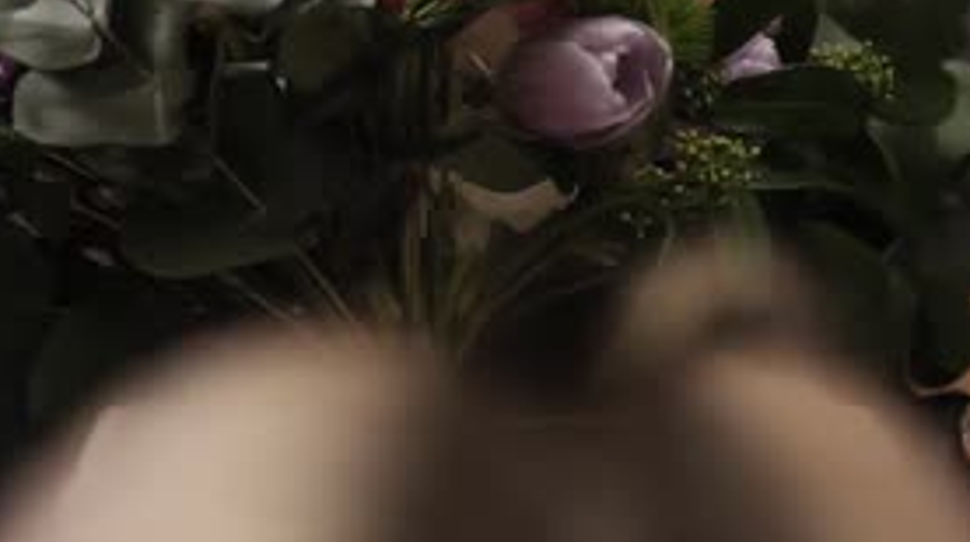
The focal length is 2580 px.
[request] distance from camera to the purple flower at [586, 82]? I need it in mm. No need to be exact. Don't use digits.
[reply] one thousand twenty millimetres
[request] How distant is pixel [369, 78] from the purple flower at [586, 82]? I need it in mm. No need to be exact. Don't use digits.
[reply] ninety-three millimetres
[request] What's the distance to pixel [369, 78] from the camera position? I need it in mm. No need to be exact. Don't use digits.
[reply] one thousand fifty-eight millimetres
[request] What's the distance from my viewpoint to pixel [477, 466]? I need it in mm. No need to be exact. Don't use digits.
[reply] seven hundred ten millimetres
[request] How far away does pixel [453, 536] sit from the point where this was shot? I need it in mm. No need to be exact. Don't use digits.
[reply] seven hundred three millimetres
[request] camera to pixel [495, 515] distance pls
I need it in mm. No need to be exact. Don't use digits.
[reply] seven hundred nine millimetres
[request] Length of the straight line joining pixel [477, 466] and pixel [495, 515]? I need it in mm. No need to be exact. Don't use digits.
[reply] fourteen millimetres
